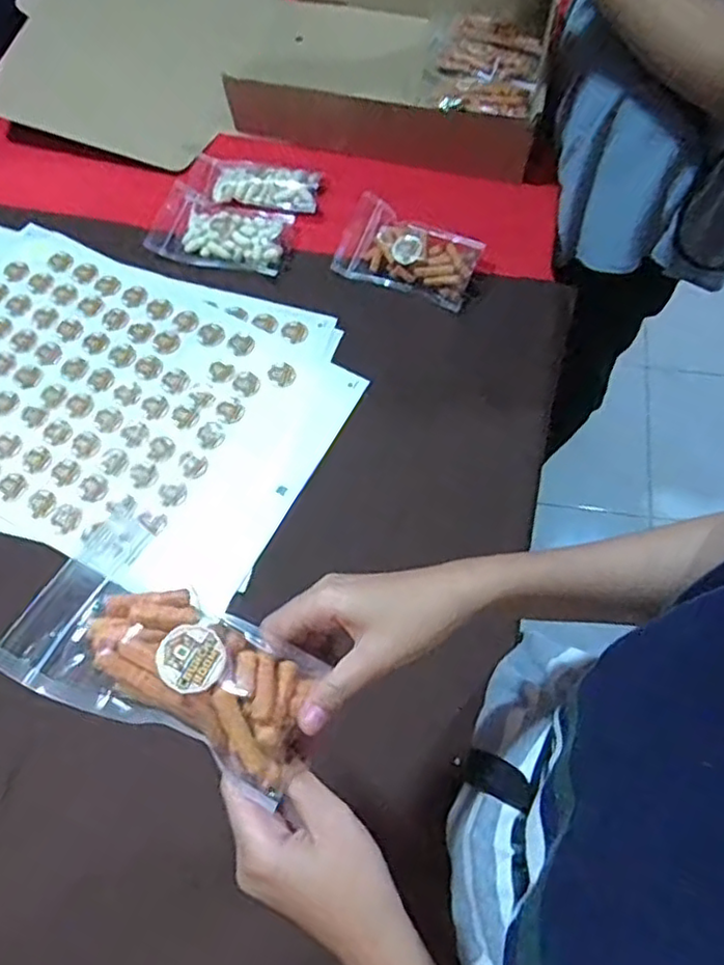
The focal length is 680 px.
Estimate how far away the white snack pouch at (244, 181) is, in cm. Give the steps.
Edge pixels: (185, 175), (317, 195)
Actual span ≈ 16.1 cm
Apparent span = √((317 - 185)² + (195 - 175)²) = 134 px
Depth = focal length × actual span / apparent span = 680 × 16.1 / 134 = 81.7 cm
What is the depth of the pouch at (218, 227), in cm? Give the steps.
Edge pixels: (157, 214), (286, 256)
Actual span ≈ 16.3 cm
Apparent span = √((286 - 157)² + (256 - 214)²) = 136 px
Depth = focal length × actual span / apparent span = 680 × 16.3 / 136 = 81.5 cm
